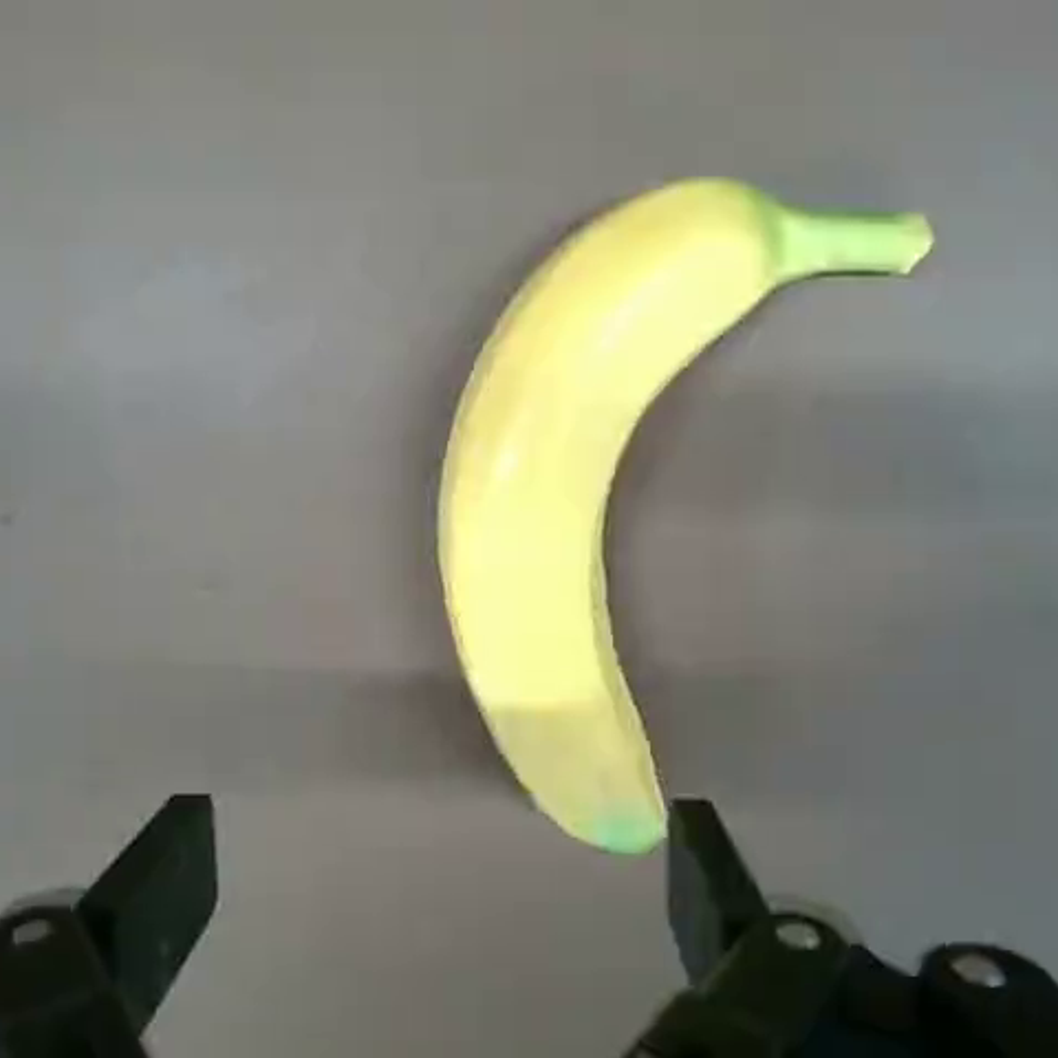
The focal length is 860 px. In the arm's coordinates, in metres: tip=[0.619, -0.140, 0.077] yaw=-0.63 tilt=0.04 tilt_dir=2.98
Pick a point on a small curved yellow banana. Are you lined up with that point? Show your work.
Small curved yellow banana: pixel (660, 274)
Going straight down, the gripper lands at: (469, 713)
Offset right in the image ≈ 0.043 m
Offset up in the image ≈ 0.103 m
Image right, in the arm's axes = (cos(yaw), sin(yaw)) = (cos(-0.63), sin(-0.63)) = (0.808, -0.589)
Image up, in the arm's axes = (-sin(yaw), cos(yaw)) = (0.589, 0.808)
Move = offset right × image right + offset up × image up = 0.043 × (0.808, -0.589) + 0.103 × (0.589, 0.808) = (0.095, 0.058) m
Goal = tip + move = (0.619, -0.140) + (0.095, 0.058) = (0.714, -0.082) m
Length of the move = √(0.095² + 0.058²) = 0.111 m
Lined up (within 0.02 m)? 0.111 ≥ 0.02, so no
